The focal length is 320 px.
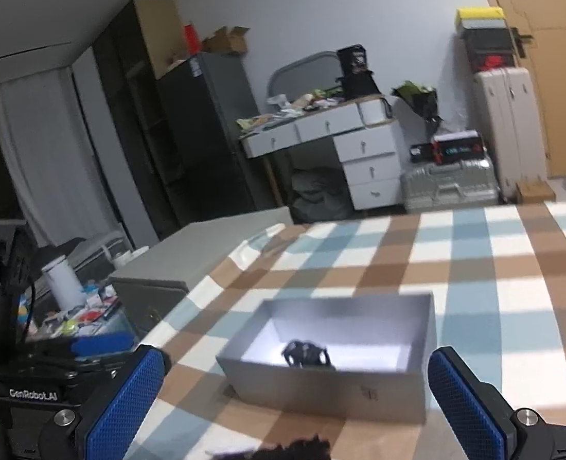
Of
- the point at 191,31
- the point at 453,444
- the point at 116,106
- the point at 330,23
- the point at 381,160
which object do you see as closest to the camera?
the point at 453,444

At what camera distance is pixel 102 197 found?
121.51 inches

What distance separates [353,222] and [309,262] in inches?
6.98

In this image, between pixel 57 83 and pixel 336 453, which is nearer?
pixel 336 453

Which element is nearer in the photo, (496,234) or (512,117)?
(496,234)

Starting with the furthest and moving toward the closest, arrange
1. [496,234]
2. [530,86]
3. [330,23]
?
[330,23], [530,86], [496,234]

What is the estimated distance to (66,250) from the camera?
177.6 centimetres

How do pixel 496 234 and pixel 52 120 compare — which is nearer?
pixel 496 234

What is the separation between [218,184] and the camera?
7.468ft

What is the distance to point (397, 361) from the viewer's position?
10.56 inches

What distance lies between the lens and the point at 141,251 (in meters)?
1.037

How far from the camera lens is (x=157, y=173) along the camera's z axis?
265.6 centimetres

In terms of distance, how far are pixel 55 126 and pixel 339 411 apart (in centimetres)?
376.6

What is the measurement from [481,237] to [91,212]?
3.560 meters

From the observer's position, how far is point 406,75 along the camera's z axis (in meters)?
1.805

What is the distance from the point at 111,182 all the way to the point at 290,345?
3.300 meters

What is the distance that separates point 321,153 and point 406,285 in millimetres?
1986

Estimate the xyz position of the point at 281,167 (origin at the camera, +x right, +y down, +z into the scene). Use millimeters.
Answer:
(-11, -462, 2317)

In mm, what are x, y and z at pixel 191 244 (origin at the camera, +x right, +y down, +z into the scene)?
(-229, 34, 773)

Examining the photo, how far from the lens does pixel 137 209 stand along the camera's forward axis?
9.717ft

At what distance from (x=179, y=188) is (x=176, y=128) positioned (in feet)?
1.847

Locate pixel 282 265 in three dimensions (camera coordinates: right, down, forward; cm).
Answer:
(-0.1, 6.6, 58.2)

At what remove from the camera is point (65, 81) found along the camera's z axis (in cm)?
270.7
